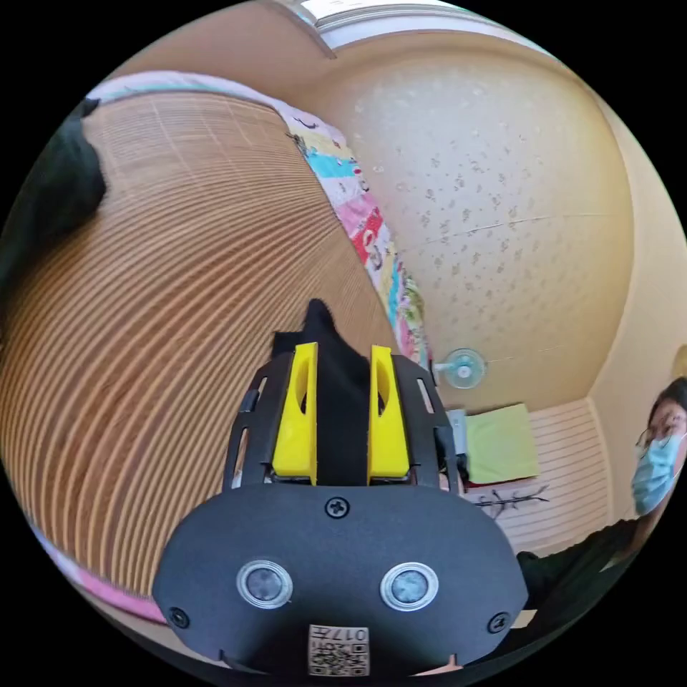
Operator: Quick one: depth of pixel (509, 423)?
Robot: 85.0 inches
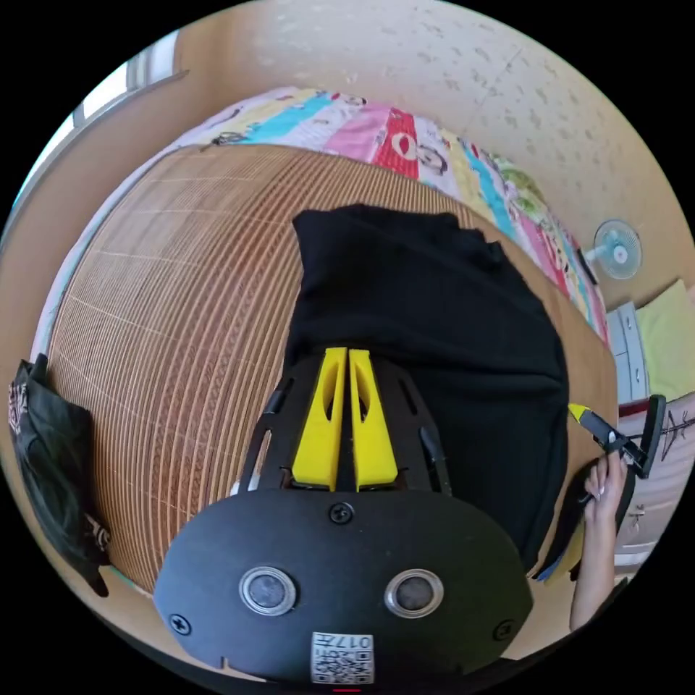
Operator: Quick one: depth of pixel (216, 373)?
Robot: 7.4 inches
